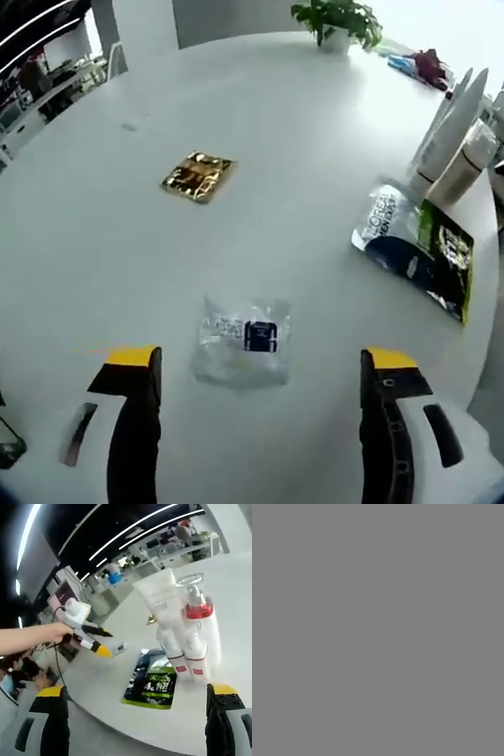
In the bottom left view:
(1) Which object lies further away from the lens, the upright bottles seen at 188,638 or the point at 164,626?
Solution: the point at 164,626
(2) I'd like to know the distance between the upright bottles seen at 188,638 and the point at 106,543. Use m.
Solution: roughly 4.862 metres
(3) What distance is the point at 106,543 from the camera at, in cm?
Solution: roughly 372.7 centimetres
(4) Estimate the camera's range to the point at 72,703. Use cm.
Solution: roughly 33.9 centimetres
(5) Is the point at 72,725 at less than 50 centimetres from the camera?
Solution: yes
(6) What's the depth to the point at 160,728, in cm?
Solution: roughly 15.4 centimetres
